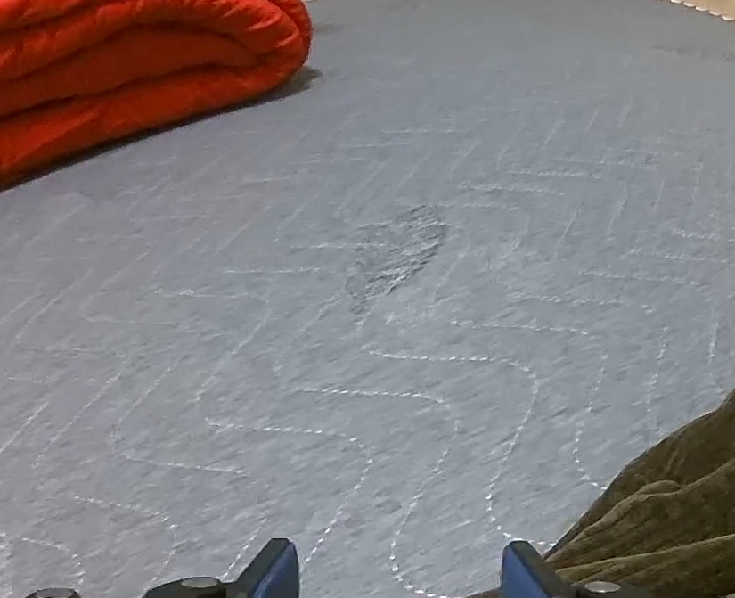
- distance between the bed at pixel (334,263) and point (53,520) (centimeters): 27.0
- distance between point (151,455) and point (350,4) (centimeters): 112.5
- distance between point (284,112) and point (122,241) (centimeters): 28.8
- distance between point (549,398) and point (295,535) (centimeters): 16.0
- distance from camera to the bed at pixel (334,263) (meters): 0.499
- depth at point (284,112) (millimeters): 774
